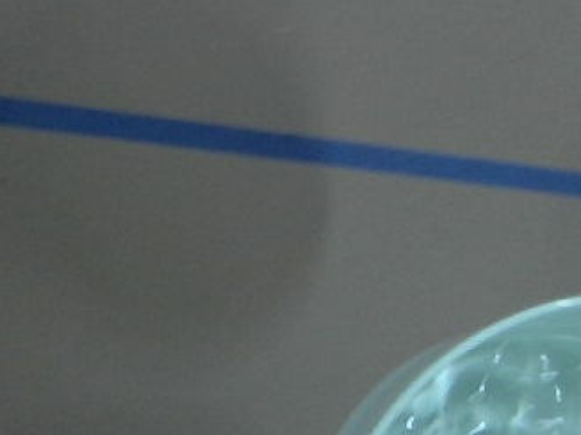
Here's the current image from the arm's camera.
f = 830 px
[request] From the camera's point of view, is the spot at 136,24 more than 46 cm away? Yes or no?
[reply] No.
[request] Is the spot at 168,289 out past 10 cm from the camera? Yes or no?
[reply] Yes.
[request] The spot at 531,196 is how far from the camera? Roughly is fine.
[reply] 32 cm.
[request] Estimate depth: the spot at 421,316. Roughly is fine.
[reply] 31 cm.
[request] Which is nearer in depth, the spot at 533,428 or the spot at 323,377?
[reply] The spot at 533,428.
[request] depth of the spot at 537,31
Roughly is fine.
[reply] 31 cm.
